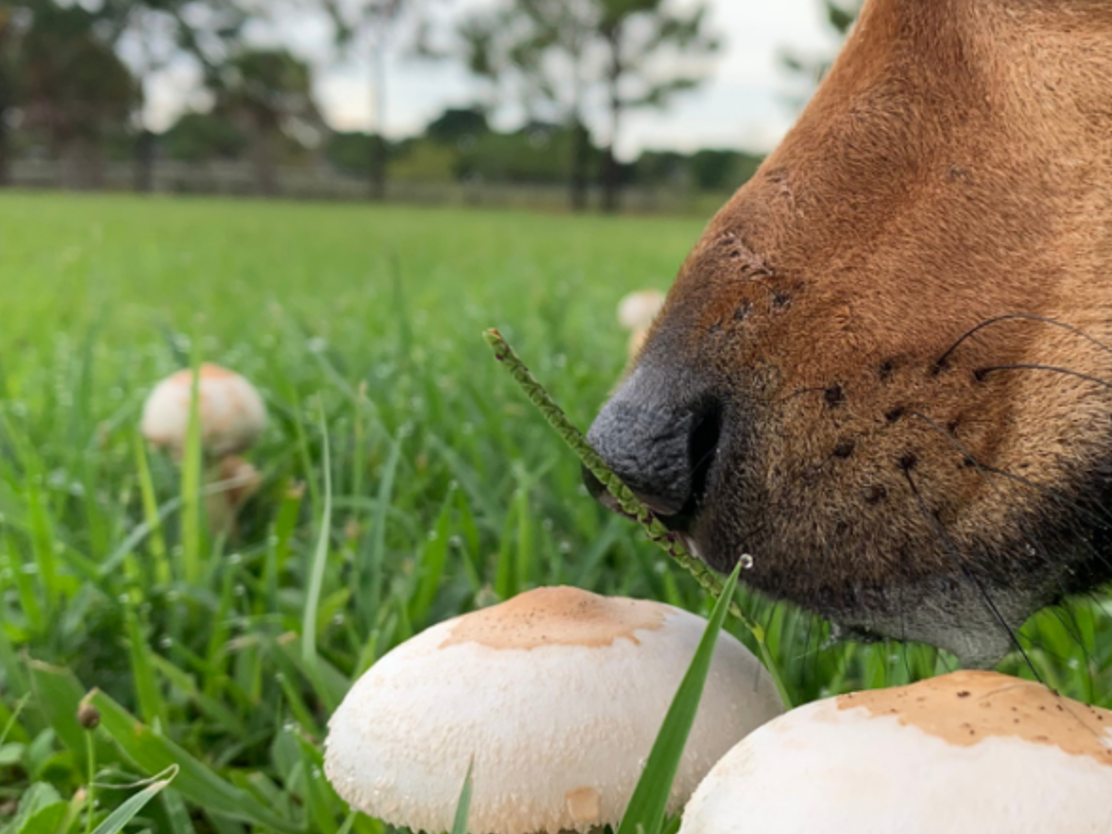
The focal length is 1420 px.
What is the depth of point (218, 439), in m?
0.333
